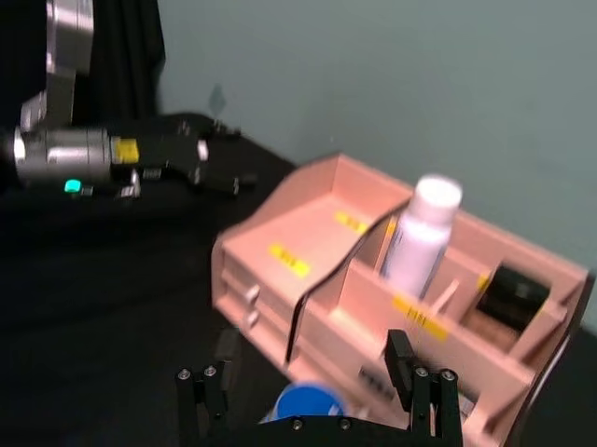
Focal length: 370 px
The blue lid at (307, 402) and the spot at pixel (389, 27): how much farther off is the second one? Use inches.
The spot at pixel (389, 27) is farther by 10 inches.
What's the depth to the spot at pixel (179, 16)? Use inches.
The spot at pixel (179, 16) sits about 33 inches away.
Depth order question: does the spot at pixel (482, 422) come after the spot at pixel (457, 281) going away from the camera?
No.
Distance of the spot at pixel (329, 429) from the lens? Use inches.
The depth is 4 inches.
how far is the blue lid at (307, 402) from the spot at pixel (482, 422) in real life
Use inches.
roughly 5 inches
